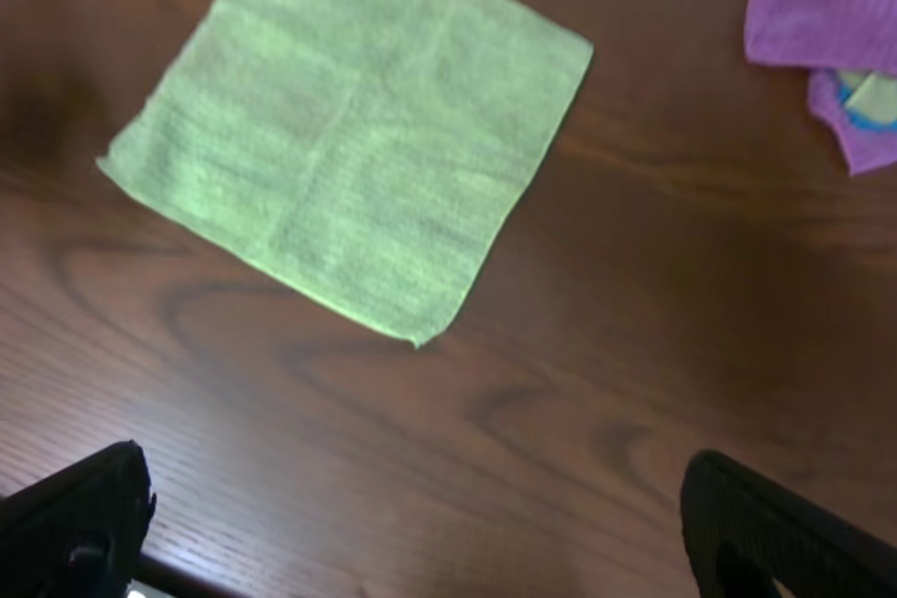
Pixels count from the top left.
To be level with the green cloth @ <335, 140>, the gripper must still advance 14 inches.
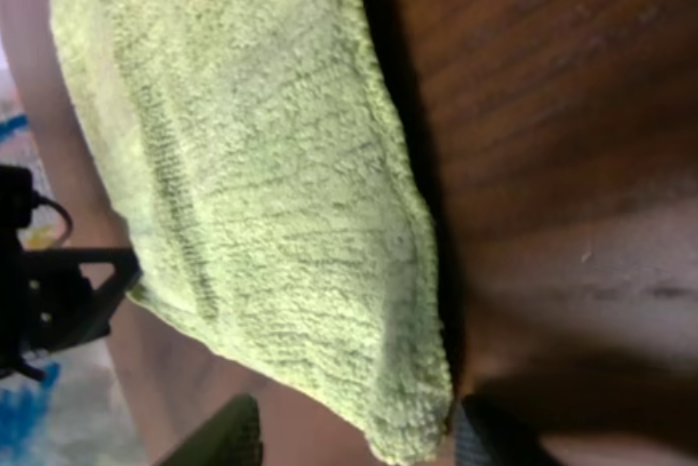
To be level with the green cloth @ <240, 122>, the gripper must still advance 2 inches.
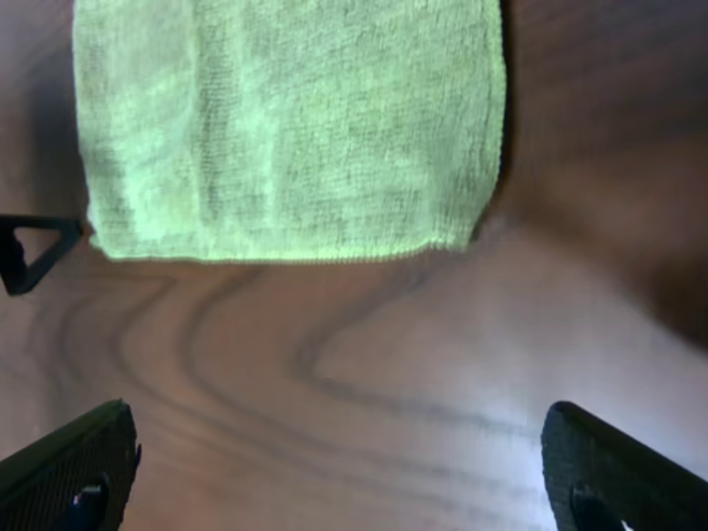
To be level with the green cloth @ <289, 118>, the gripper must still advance 5 inches.
